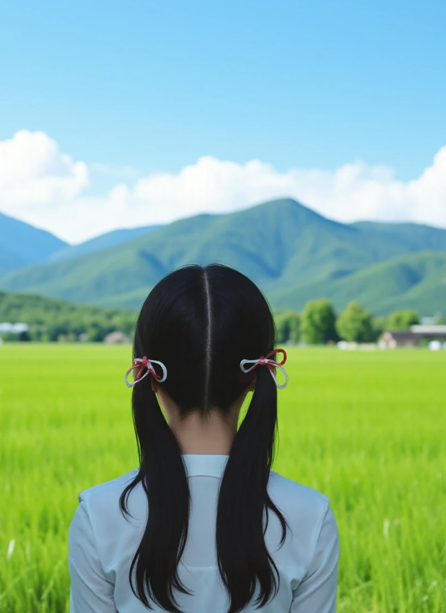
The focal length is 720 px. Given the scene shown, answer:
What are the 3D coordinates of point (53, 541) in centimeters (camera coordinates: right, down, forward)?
(-89, 124, 376)

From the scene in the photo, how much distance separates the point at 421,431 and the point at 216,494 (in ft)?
26.1

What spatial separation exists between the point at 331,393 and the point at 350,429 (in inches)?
272

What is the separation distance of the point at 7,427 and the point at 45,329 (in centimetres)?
6894

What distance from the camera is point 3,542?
12.8 feet

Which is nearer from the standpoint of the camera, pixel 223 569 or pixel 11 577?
pixel 223 569

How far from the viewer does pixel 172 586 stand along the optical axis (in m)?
1.41

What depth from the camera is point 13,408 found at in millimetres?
11208

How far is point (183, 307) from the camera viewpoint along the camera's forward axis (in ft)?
4.61

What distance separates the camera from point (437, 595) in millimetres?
3224

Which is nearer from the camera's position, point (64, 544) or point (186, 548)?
point (186, 548)

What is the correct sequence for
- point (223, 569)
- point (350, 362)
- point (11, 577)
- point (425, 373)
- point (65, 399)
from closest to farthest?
point (223, 569) → point (11, 577) → point (65, 399) → point (425, 373) → point (350, 362)

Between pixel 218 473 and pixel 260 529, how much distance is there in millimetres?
138

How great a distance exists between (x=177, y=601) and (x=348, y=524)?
3147 mm

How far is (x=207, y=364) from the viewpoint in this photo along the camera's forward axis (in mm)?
1421

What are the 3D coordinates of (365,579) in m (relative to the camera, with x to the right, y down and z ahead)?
(0.74, 1.43, 3.76)

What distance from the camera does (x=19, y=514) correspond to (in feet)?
14.4

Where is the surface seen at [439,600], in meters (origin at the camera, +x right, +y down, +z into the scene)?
(0.96, 1.30, 3.20)

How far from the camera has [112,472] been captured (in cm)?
580

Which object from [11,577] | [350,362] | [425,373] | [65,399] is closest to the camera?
[11,577]

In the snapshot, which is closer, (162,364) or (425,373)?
(162,364)

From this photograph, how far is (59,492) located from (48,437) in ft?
10.4

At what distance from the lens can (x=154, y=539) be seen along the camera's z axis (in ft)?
4.52
